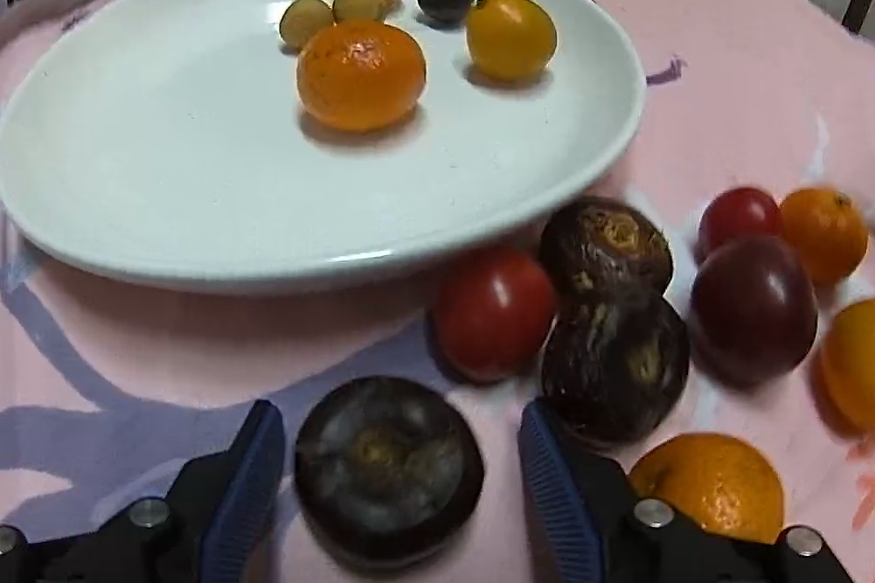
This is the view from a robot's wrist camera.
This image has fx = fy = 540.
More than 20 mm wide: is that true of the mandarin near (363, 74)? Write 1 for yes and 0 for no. 1
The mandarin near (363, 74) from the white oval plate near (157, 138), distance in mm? About 90 mm
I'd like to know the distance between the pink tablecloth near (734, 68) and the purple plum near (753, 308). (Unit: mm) About 201 mm
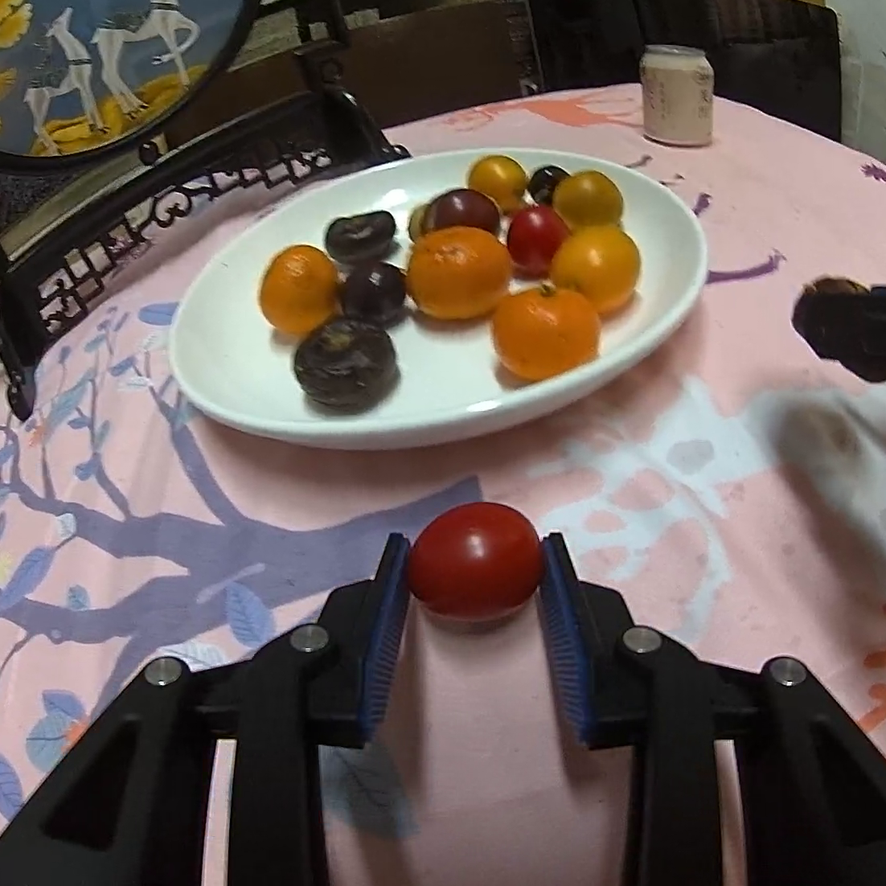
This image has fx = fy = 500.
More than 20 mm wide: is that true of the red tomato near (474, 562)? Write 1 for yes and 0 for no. 1
